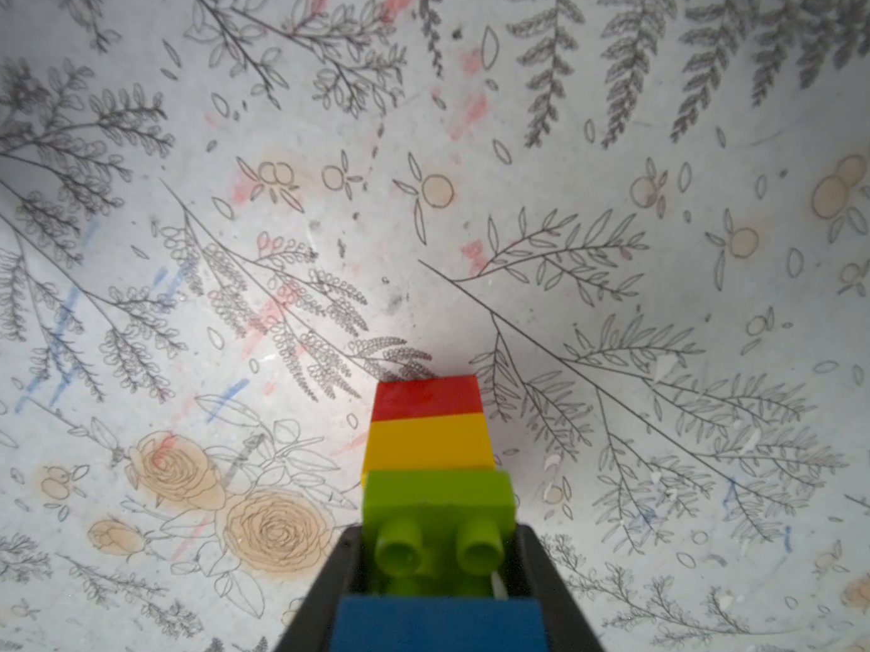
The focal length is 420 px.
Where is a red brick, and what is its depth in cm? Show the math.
Position in the image: (424, 397)
Opposite edges: (373, 402), (480, 394)
Span in the image = √((480 − 373)² + (402 − 394)²) = 107 px
True span ≈ 3.1 cm
Distance = focal length × true span / span in the image = 420 × 3.1 / 107 = 12.2 cm
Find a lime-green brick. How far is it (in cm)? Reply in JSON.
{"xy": [437, 495], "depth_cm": 8.8}
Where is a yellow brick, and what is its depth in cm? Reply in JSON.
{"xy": [428, 446], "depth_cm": 10.5}
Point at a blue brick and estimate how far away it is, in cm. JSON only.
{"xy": [437, 636], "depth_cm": 6.4}
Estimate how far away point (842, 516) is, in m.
0.16
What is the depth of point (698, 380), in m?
0.14
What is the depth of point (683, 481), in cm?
15.1
